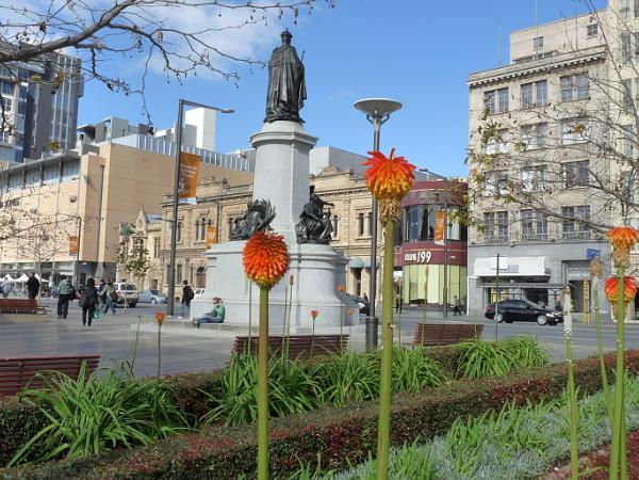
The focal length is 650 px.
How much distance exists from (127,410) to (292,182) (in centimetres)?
1613

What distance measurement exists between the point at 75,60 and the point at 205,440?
15.6ft

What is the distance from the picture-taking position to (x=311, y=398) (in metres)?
7.01

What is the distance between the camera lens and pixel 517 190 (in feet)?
42.6

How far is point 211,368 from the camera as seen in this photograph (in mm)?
11628

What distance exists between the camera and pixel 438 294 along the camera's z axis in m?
55.1

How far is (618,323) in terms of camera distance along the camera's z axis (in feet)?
7.19

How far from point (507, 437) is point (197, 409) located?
294 cm

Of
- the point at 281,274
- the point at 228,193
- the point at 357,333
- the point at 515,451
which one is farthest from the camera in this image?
the point at 228,193

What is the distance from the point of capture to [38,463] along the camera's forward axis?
4885 millimetres

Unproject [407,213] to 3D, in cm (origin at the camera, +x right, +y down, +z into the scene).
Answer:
(787, -234, 5824)

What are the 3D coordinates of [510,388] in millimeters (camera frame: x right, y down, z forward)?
(2327, 1808, 7926)

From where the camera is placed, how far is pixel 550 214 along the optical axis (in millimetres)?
12373

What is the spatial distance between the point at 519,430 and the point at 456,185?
9.73 meters

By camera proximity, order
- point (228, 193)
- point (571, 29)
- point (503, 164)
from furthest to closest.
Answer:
1. point (228, 193)
2. point (571, 29)
3. point (503, 164)

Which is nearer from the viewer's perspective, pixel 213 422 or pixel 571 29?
pixel 213 422

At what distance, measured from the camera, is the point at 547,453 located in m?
5.85

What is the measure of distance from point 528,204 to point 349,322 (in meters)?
7.34

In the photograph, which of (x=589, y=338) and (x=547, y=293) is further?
(x=547, y=293)

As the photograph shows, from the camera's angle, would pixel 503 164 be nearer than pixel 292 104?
Yes

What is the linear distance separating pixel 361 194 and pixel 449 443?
189 ft

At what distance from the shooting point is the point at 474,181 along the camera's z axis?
13.8 metres

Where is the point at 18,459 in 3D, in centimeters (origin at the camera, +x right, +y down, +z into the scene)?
(-232, 169, 500)
